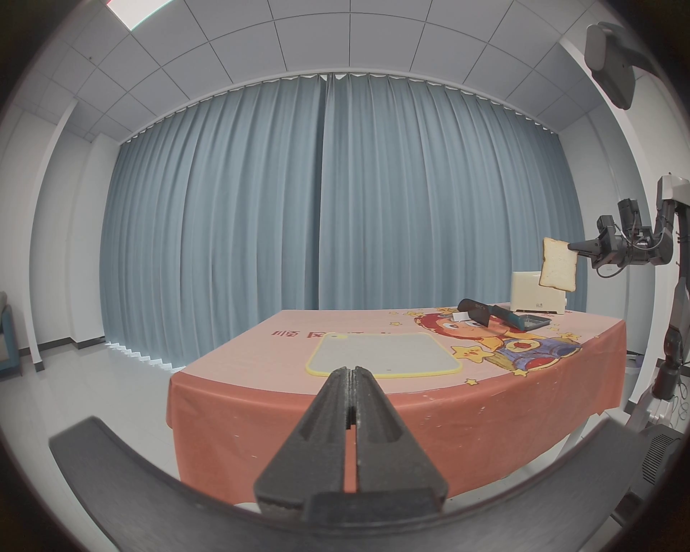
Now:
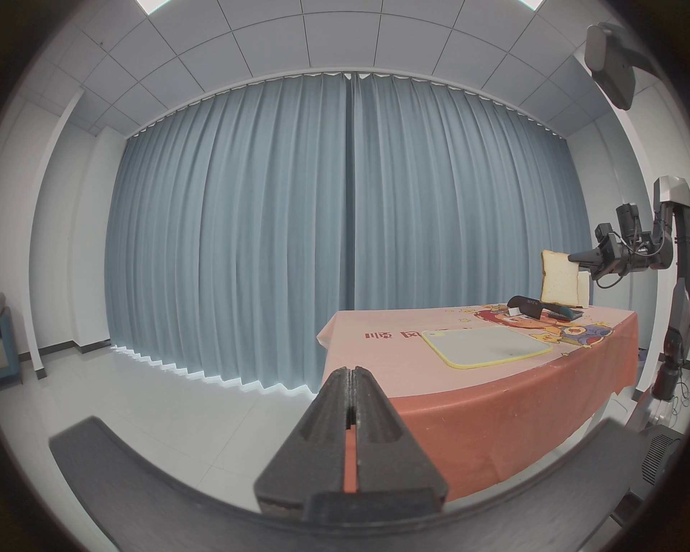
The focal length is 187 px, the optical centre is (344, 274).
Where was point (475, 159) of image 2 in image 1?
[452, 156]
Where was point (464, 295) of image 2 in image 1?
[437, 296]
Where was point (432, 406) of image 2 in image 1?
[238, 397]
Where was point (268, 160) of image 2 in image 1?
[243, 165]
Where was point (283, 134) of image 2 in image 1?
[257, 139]
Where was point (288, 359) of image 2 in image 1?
hidden
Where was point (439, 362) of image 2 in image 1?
[302, 364]
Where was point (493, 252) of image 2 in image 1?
[470, 251]
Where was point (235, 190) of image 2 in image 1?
[212, 194]
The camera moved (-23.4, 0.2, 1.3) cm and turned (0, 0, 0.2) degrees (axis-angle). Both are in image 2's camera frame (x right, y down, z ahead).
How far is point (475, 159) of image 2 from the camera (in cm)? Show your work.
In image 1: (452, 156)
Lens distortion: too large to triangulate
Estimated depth ≈ 125.9 cm
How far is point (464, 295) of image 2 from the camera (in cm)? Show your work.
In image 1: (437, 296)
Lens distortion: too large to triangulate
Estimated depth ≈ 124.7 cm
